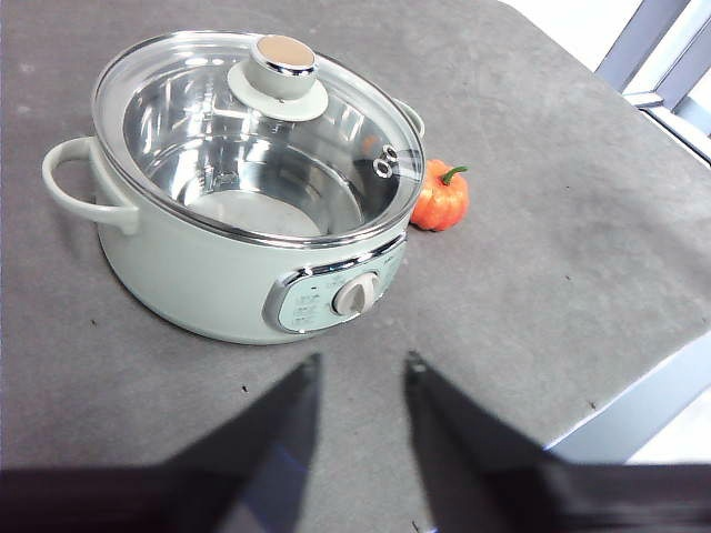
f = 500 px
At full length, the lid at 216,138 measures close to 239 millimeters.
